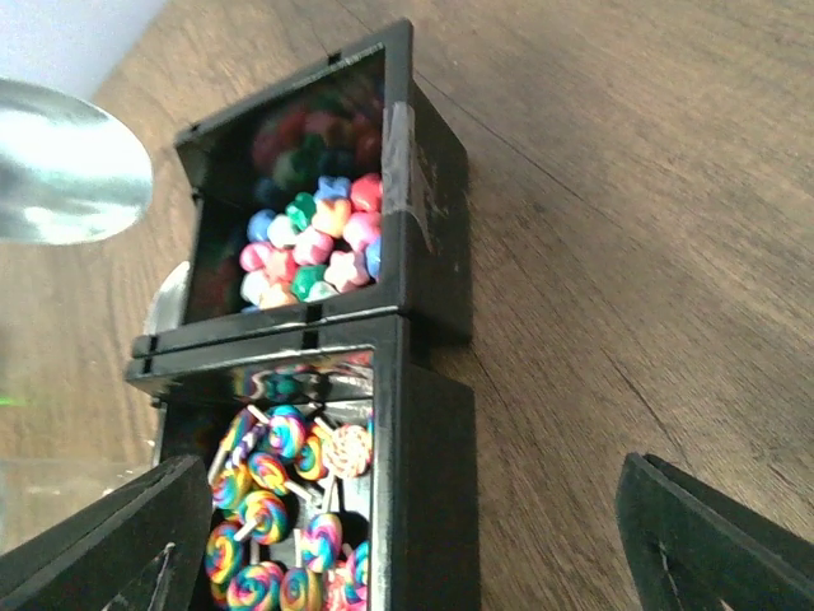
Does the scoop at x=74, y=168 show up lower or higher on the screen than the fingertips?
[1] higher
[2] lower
1
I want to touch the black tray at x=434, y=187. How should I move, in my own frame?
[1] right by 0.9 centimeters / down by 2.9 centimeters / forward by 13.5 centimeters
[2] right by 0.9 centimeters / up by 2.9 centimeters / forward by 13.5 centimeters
2
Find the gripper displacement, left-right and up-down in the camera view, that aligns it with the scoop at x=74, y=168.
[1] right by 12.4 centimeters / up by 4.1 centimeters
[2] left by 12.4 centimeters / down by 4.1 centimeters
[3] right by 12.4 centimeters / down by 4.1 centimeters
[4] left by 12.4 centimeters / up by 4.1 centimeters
4
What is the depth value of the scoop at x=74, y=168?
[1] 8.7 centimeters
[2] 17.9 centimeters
2
